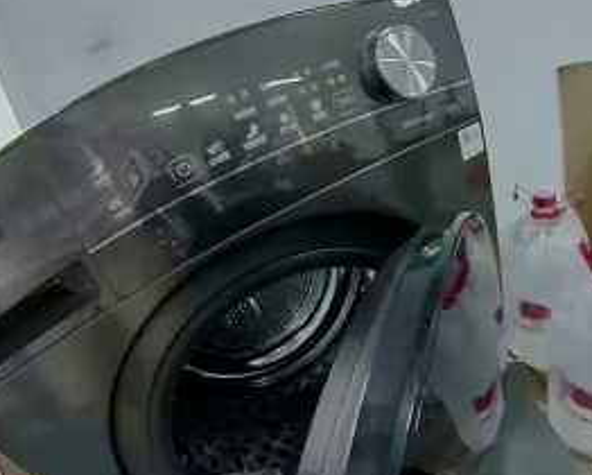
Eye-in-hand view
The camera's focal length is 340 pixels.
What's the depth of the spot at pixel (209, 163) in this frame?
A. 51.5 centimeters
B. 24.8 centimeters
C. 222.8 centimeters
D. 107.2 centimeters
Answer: B. 24.8 centimeters
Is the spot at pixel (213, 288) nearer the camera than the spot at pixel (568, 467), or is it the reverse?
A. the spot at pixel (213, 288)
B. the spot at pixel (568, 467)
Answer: A. the spot at pixel (213, 288)
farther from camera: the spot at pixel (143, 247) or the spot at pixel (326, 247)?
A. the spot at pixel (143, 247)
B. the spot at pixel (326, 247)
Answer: B. the spot at pixel (326, 247)
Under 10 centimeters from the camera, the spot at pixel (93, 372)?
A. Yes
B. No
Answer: B. No
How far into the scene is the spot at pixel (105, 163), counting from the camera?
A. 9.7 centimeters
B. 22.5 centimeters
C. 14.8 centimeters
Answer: B. 22.5 centimeters
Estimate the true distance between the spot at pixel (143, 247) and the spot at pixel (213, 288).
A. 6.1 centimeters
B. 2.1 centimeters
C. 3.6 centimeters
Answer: A. 6.1 centimeters
